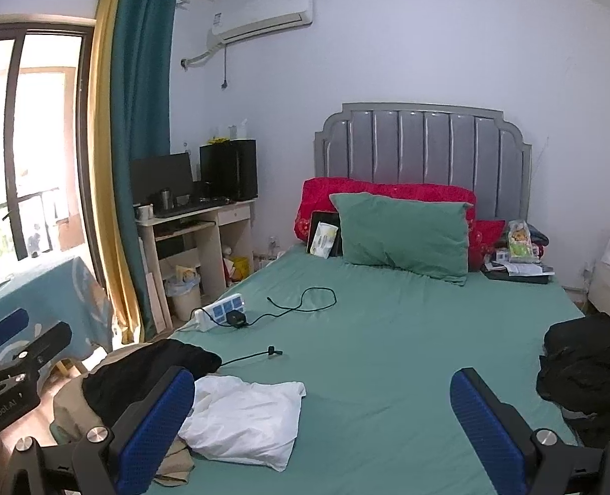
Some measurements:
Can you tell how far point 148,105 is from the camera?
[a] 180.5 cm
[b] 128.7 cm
[a] 180.5 cm
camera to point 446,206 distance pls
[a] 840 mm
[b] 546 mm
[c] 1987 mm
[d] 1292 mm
[d] 1292 mm
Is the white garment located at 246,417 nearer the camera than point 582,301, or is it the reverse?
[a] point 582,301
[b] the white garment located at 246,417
[b] the white garment located at 246,417
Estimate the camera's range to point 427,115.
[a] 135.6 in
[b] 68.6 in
[b] 68.6 in
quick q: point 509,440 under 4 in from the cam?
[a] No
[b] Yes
[b] Yes
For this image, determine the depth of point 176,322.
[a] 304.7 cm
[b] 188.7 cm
[b] 188.7 cm
